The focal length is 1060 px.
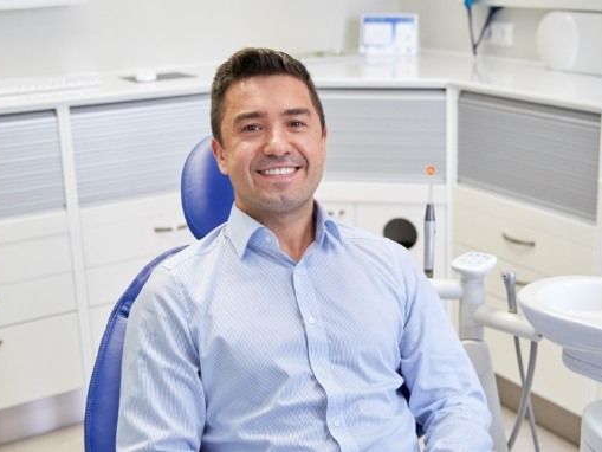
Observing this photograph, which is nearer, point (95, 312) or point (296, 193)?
point (296, 193)

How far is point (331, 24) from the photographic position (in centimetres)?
402

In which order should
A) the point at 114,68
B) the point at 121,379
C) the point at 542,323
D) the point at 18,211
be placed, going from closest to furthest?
the point at 121,379 < the point at 542,323 < the point at 18,211 < the point at 114,68

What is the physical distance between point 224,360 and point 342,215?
1829 mm

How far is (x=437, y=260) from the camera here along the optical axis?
3.35 m

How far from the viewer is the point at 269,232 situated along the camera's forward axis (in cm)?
169

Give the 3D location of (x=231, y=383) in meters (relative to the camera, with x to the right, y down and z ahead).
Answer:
(-0.11, 0.24, 1.62)

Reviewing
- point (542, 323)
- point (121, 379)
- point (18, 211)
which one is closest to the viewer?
point (121, 379)

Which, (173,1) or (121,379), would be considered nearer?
(121,379)

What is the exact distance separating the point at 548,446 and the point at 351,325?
5.26 feet

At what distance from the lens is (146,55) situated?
369 cm

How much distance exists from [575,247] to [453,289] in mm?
979

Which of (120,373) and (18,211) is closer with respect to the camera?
(120,373)

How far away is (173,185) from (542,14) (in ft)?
4.41

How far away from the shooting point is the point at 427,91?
323 centimetres

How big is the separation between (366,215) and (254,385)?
5.92ft

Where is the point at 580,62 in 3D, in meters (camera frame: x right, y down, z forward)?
(0.87, -0.51, 3.26)

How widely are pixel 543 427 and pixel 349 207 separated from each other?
3.00 feet

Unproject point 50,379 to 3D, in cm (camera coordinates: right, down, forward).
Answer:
(-75, 46, 321)

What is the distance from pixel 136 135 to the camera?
3172 mm

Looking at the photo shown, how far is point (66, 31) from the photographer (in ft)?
11.6

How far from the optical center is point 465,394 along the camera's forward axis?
1.73m

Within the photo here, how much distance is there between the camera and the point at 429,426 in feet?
5.65
